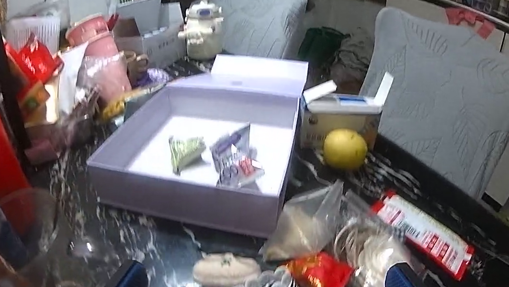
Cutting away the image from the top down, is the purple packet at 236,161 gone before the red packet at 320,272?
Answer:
Yes.
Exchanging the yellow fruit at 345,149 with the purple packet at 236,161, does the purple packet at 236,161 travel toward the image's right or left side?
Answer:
Right.
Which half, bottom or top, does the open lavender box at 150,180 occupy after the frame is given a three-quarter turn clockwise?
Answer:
Bottom.
